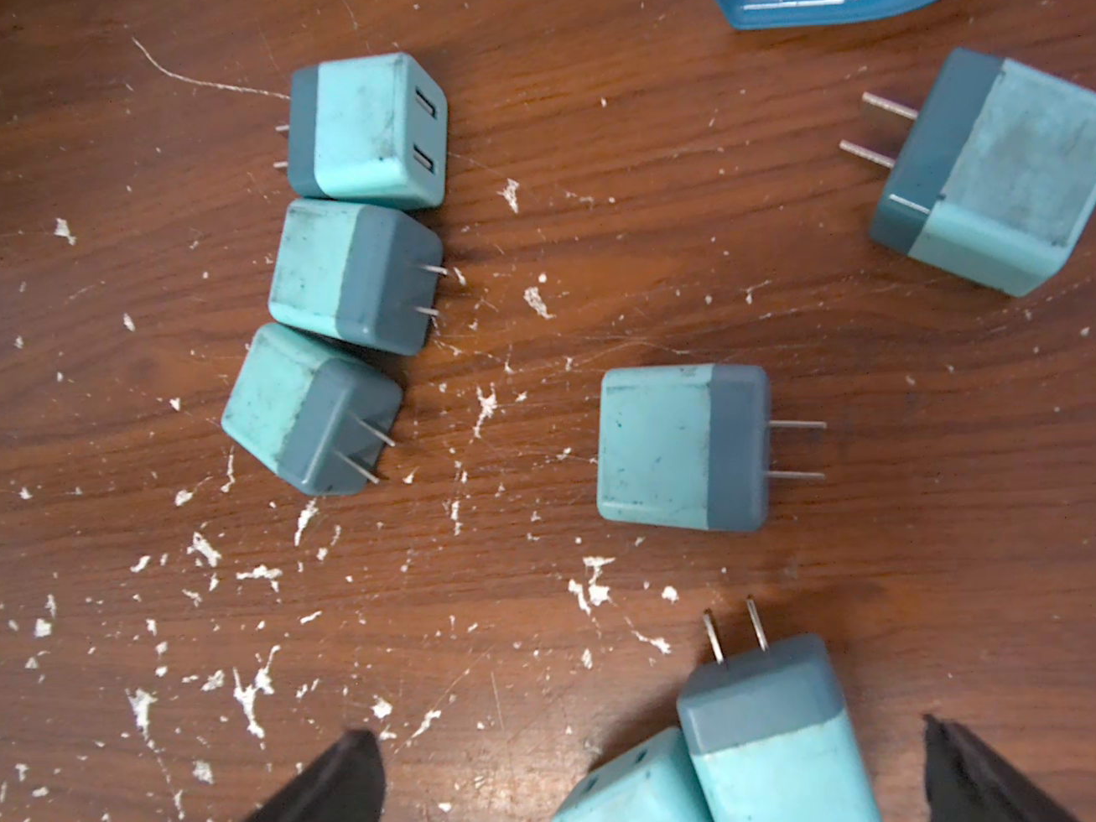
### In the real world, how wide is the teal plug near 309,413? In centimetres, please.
5.3 centimetres

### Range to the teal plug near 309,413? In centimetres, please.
18.5 centimetres

